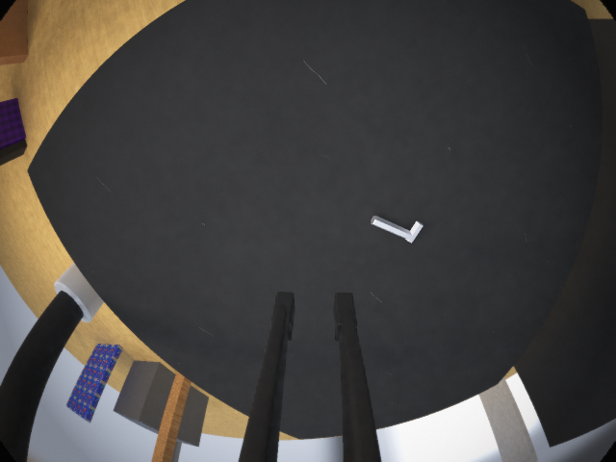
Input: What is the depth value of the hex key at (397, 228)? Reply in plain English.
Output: Around 17.7 cm.
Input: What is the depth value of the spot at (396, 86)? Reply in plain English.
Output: Around 12.9 cm.
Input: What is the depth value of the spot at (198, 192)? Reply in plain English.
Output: Around 16.6 cm.
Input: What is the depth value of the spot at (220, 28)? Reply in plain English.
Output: Around 10.6 cm.
